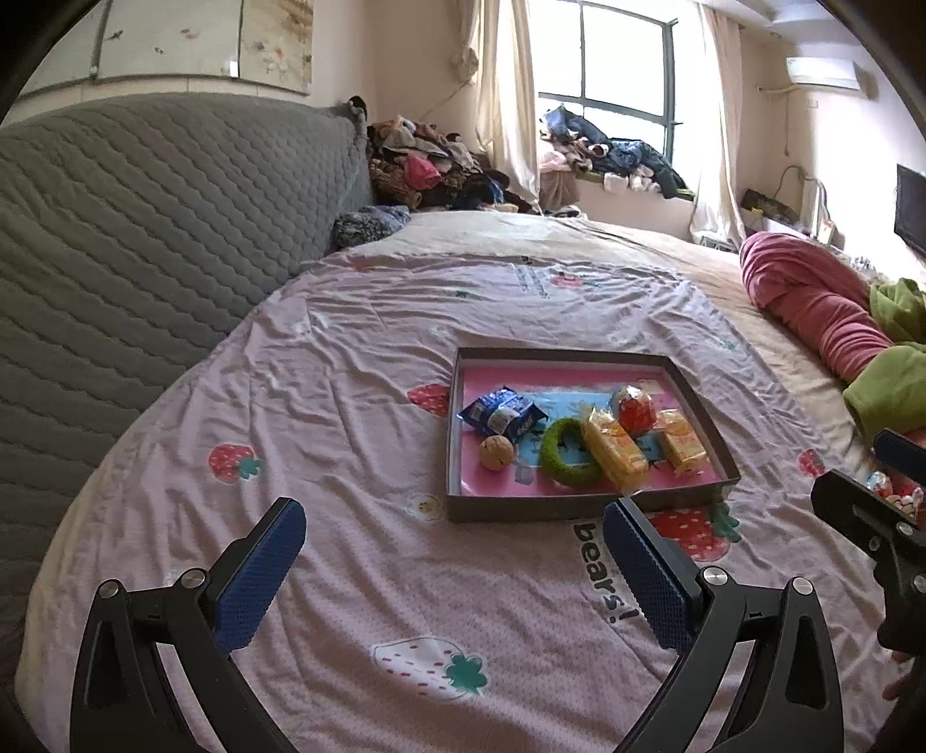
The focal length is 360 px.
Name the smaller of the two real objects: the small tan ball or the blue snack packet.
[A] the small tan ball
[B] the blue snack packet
[A] the small tan ball

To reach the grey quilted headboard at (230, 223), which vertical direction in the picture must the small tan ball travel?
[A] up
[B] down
[A] up

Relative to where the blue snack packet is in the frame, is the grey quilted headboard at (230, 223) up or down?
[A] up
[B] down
[A] up

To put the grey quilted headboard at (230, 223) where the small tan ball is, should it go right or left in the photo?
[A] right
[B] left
[A] right

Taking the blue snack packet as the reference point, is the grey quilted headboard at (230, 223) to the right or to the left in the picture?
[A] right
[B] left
[B] left

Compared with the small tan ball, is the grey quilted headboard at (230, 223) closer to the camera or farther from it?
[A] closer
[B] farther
[B] farther

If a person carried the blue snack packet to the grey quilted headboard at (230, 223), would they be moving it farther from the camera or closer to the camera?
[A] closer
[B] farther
[B] farther

